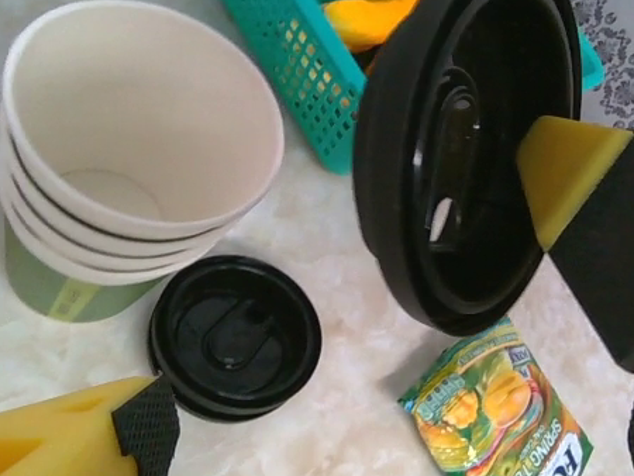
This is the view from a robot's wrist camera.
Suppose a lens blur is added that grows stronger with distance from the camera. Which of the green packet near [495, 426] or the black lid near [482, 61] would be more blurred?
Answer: the green packet
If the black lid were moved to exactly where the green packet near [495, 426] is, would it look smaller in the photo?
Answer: yes
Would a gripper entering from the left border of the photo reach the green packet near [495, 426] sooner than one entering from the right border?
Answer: no
